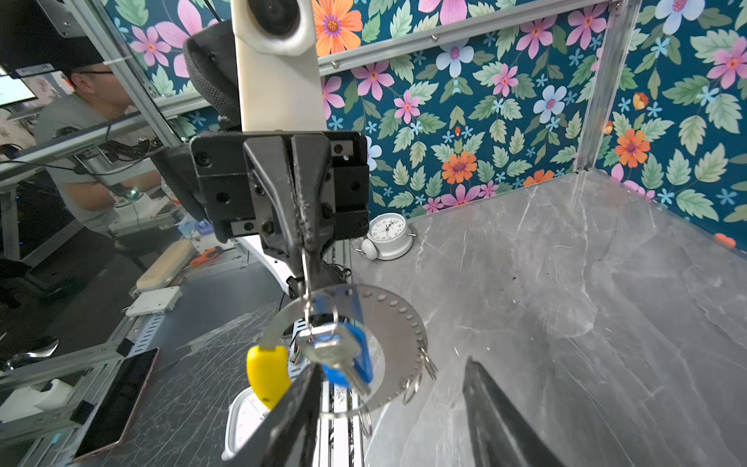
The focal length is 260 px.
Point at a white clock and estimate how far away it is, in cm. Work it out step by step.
Pixel: (387, 242)
Edge pixels: (386, 260), (388, 213)
Span in the image = √((388 − 386)² + (260 − 213)²) = 47 px
Actual span ≈ 11.6 cm
Depth = focal length × actual span / span in the image = 260 × 11.6 / 47 = 64.2 cm
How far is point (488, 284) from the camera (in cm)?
52.6
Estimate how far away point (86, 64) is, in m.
0.560
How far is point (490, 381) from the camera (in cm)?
8.0
